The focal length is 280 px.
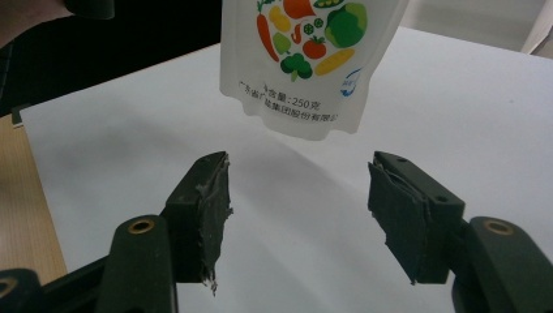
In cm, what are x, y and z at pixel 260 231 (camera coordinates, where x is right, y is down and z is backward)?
(-1.0, 4.9, -18.3)

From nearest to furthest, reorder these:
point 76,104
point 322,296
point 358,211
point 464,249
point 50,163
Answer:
point 464,249 → point 322,296 → point 358,211 → point 50,163 → point 76,104

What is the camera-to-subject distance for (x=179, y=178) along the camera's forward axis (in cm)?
22.3

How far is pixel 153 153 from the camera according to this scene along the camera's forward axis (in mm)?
247

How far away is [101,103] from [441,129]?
352mm

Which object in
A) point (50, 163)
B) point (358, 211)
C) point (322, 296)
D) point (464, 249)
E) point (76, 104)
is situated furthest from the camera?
point (76, 104)

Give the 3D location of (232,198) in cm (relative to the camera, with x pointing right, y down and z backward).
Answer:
(-3.1, 3.1, -20.4)

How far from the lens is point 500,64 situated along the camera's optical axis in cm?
33.0

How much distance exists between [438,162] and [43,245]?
11.51 inches

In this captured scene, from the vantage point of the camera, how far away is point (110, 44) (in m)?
0.831

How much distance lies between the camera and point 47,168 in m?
0.240

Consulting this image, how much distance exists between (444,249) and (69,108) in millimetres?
373

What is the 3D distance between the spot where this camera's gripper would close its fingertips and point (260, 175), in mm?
110

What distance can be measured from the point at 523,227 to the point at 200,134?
24.8 centimetres

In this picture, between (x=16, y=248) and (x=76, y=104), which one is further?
(x=76, y=104)

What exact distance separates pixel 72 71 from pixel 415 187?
0.960 meters

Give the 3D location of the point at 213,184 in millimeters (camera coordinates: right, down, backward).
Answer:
(-18, 8, -82)

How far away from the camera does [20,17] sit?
6.37 inches

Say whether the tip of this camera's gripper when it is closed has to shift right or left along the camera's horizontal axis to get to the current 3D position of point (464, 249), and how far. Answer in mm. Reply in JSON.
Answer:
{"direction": "right", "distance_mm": 34}

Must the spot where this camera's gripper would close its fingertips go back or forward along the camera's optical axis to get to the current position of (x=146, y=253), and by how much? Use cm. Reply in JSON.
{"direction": "back", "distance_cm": 5.3}

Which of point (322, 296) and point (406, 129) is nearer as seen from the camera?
point (322, 296)

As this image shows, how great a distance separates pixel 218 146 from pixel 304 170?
8.0 centimetres

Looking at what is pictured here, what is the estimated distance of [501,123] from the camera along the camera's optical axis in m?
0.248

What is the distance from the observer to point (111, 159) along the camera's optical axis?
245 millimetres

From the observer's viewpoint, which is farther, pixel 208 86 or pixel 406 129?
pixel 208 86

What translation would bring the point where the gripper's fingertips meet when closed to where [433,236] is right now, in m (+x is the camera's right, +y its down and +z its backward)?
(0.029, 0.013, 0.044)

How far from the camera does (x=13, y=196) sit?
9.19 inches
